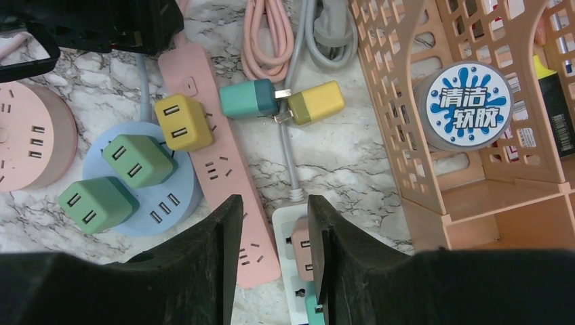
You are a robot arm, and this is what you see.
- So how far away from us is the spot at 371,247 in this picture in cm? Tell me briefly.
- It's about 8.1cm away.
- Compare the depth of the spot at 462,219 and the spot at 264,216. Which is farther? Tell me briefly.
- That would be the spot at 264,216.
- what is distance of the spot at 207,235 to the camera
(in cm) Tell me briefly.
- The spot at 207,235 sits about 9.1cm away.
